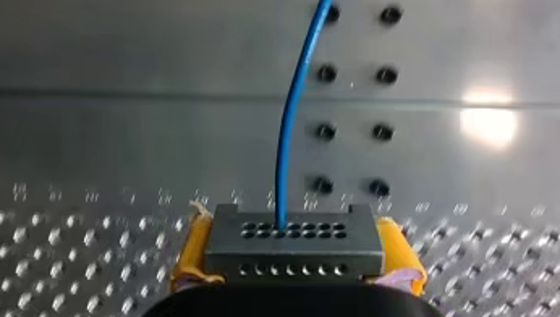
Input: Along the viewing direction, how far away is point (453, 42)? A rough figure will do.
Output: 25 centimeters
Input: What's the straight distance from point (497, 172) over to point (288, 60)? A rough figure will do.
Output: 12 centimeters
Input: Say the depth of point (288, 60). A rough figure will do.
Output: 25 centimeters
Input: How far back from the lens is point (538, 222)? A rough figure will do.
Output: 26 centimeters
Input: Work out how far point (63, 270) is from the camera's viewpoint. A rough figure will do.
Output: 28 centimeters
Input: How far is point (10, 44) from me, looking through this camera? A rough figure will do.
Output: 26 centimeters
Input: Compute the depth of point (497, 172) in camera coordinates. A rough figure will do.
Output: 26 centimeters
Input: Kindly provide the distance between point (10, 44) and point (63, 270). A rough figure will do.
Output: 13 centimeters
